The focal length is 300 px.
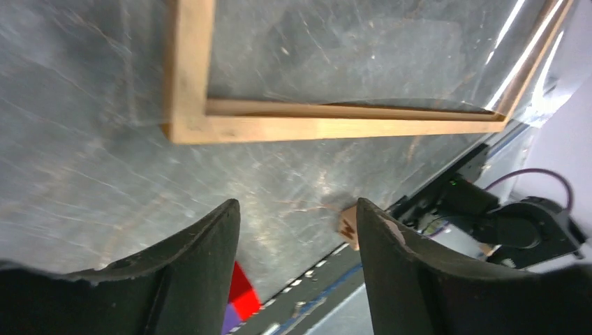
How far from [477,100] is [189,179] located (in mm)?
348

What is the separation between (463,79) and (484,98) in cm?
7.4

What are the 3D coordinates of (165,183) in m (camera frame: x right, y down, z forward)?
(-0.080, 0.009, 0.178)

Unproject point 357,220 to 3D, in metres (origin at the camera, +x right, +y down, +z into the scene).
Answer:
(0.026, 0.024, 0.141)

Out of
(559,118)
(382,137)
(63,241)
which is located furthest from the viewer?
(559,118)

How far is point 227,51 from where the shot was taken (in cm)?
16.3

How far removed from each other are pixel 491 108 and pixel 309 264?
31.6 centimetres

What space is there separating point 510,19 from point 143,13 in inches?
14.23

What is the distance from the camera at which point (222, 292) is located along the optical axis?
113mm

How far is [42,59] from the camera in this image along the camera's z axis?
12.1cm

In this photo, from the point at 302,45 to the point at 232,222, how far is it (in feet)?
0.391

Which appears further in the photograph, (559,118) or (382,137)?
(559,118)

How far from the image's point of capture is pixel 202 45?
134 mm

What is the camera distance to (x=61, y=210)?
15.2 centimetres

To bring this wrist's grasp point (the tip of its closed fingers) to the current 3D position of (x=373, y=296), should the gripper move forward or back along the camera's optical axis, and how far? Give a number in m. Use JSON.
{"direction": "back", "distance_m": 0.037}

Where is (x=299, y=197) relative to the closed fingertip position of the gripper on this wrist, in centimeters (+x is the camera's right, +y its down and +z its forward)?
(0.1, 0.6, 10.7)

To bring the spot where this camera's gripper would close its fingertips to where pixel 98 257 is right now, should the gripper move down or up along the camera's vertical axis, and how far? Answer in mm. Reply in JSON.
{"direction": "down", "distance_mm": 33}

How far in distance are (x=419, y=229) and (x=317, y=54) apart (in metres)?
0.310

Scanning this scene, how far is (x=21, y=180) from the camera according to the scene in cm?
13.5

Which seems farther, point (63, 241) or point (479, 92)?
point (479, 92)

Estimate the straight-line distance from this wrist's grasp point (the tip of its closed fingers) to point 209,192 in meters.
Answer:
0.078

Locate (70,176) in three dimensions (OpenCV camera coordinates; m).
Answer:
(-0.113, 0.004, 0.146)

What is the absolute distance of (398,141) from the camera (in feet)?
0.998

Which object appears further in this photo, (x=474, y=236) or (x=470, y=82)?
(x=474, y=236)

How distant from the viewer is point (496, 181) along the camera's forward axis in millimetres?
568

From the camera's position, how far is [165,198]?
183 mm

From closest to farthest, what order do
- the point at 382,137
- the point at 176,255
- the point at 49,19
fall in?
the point at 176,255 → the point at 49,19 → the point at 382,137
